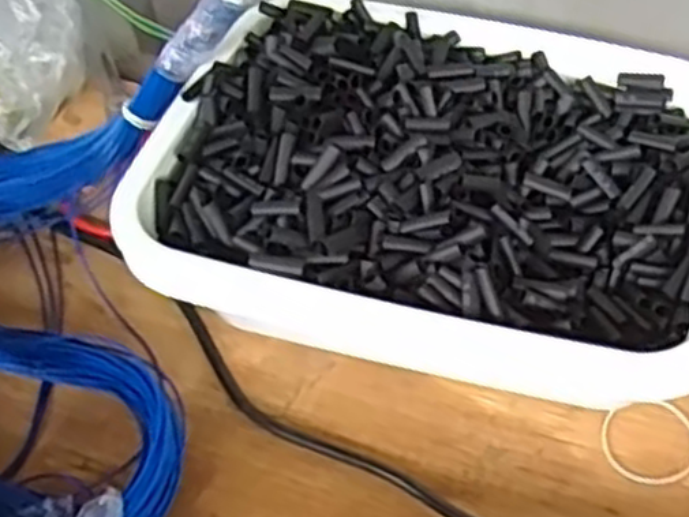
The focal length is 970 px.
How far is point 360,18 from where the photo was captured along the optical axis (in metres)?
0.543

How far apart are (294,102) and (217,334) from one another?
0.131 metres

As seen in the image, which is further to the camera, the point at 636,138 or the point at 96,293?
the point at 96,293

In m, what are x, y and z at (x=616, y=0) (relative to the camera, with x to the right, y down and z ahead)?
(0.164, -0.156, 0.564)

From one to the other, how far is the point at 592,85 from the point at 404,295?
0.174 m

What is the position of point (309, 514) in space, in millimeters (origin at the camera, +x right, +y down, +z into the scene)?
(-15, 118, 459)

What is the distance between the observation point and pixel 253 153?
1.595ft

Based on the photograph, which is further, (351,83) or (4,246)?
(4,246)

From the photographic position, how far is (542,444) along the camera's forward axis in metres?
0.467

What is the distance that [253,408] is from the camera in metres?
0.493

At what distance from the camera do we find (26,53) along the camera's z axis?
1.922ft

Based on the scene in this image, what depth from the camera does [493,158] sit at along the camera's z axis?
1.609 feet

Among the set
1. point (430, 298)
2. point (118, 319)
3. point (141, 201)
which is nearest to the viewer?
point (430, 298)

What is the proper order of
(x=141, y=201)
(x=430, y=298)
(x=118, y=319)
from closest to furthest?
(x=430, y=298) → (x=141, y=201) → (x=118, y=319)

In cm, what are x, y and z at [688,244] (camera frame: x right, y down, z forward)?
(16.4, -0.6, 44.6)

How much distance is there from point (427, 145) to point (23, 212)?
24.5 centimetres

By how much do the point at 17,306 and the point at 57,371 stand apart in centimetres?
7.5

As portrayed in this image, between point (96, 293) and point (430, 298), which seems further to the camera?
point (96, 293)

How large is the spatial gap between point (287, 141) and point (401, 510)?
18.6 cm

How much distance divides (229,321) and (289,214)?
0.276 feet

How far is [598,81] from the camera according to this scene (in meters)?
0.516

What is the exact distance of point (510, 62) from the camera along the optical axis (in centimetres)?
53.1

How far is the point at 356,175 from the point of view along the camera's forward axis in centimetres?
47.0
